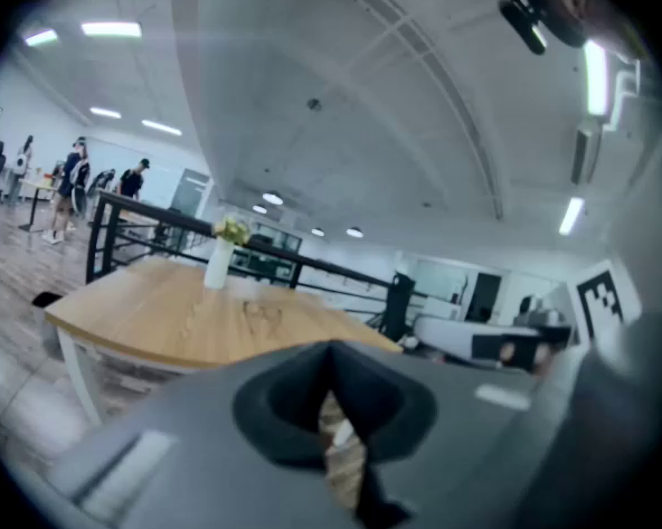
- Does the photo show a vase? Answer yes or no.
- Yes
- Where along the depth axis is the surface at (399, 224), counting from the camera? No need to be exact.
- The camera is separated from the surface at (399, 224) by 5.2 metres.
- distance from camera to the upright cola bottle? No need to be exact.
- This image doesn't seem to have an upright cola bottle in it.
